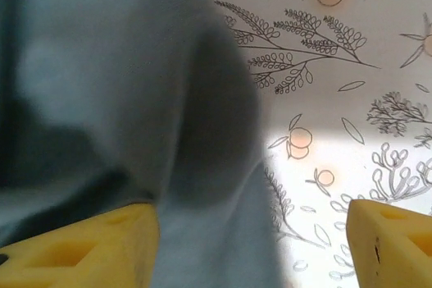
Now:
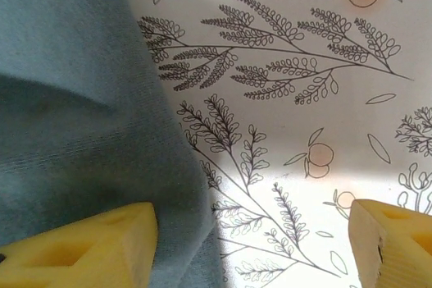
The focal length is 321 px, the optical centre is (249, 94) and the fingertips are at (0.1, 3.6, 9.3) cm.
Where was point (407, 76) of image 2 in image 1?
[374, 65]
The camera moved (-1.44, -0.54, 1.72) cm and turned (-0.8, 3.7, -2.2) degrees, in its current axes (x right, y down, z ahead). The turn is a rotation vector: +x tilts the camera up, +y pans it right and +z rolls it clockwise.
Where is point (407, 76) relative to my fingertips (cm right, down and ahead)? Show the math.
In image 1: (374, 65)
Lens distortion: small
With the camera's turn undone = (374, 65) rotated by (0.8, -3.7, 2.2) degrees = (352, 66)
Shift in x = 352 − 407 = -55 px
Pixels from centre = 352 − 249 = 103 px
Depth = (focal length × move right − pixels from centre × move ahead) / shift = (321 × (-1.44) − 103 × 1.72) / (-55) = (-462.24 − 177.16) / (-55) = -639.4 / (-55) = 11.6 cm
Right of the camera = (x − centre x) × depth / focal length = (407 − 249) × 11.6 / 321 = 5.7 cm
Down from the camera = (y − centre y) × depth / focal length = (76 − 94) × 11.6 / 321 = -0.7 cm
From the fingertips = (right, down, depth) − fingertips = (5.7, -0.7, 11.6) − (0.1, 3.6, 9.3) = (5.6, -4.3, 2.3) cm
Between the fingers? no
